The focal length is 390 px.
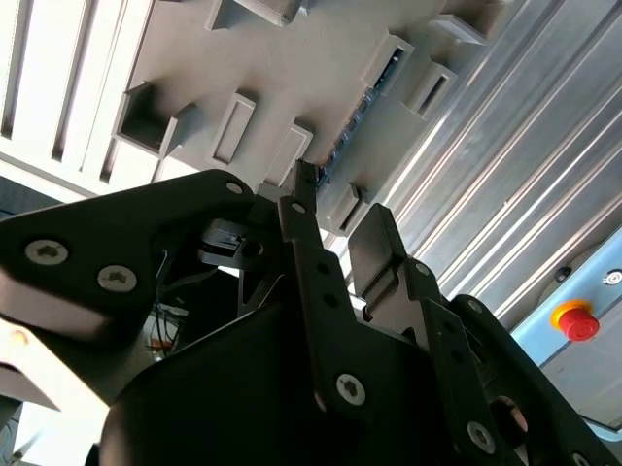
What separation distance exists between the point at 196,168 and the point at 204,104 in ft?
0.175

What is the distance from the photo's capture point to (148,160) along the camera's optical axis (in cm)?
31.9

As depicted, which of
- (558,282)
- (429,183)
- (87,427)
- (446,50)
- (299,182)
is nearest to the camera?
(87,427)

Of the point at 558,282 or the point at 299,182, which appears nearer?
the point at 299,182

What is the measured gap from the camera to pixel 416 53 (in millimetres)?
271

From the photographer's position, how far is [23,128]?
0.305m

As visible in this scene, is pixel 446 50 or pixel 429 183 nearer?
pixel 446 50

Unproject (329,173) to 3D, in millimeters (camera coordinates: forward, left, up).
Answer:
(304, -16, 45)

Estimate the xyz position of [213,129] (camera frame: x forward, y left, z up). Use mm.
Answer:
(299, 75, 78)

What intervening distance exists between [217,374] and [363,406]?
0.026 meters

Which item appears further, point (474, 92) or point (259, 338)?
point (474, 92)

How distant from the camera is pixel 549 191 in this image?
33.1 cm

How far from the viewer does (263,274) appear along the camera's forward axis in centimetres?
11.4

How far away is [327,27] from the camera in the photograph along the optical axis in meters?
0.263

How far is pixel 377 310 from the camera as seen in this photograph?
0.412ft

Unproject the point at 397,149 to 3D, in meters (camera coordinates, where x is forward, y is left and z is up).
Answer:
(0.307, -0.070, 0.065)

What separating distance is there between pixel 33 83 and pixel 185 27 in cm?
12.9

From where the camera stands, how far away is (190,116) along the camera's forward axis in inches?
11.46

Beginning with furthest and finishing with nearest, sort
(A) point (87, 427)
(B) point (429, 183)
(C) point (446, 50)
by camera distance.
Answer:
1. (B) point (429, 183)
2. (C) point (446, 50)
3. (A) point (87, 427)

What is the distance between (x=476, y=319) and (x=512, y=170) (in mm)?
247

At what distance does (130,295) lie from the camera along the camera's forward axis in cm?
6.8

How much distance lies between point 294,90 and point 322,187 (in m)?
0.077

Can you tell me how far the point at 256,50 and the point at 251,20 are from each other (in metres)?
0.019
